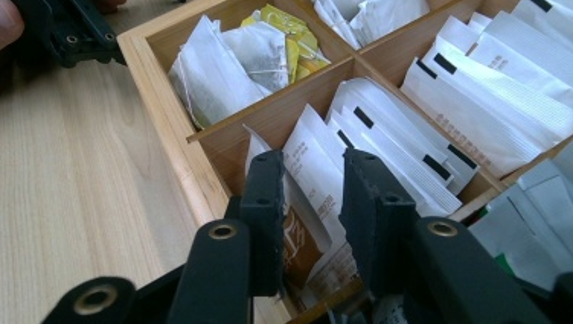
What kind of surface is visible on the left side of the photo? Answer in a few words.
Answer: A light wood-grain surface
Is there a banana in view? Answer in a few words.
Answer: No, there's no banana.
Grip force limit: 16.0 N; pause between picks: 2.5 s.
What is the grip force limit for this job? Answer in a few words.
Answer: 16.0 N
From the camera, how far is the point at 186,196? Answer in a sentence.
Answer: The distance from the camera to the point at 186,196 is 108 mm.
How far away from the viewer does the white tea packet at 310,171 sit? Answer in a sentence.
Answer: The white tea packet at 310,171 has a depth from the camera of 130 mm.
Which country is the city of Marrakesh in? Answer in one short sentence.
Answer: Marrakesh is in Morocco.
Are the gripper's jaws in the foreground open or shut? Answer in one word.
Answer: Open
